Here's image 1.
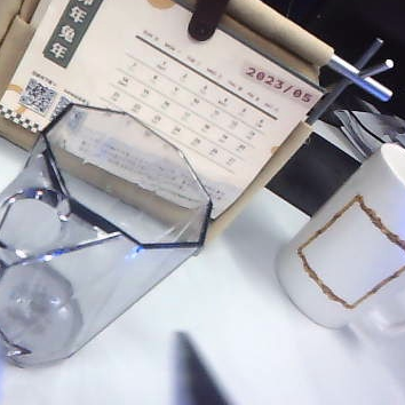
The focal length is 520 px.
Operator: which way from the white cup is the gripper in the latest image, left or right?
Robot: Left
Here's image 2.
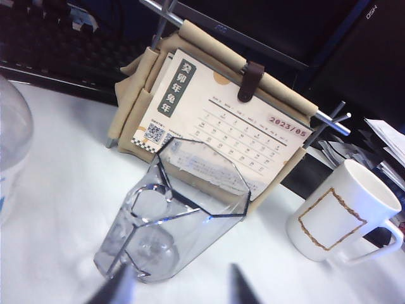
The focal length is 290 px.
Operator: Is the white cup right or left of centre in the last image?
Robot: Right
